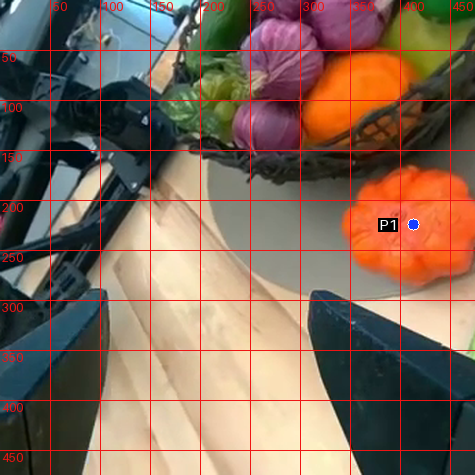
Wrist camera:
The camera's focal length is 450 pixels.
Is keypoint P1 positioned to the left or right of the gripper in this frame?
right
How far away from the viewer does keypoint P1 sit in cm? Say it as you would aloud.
twenty-seven centimetres
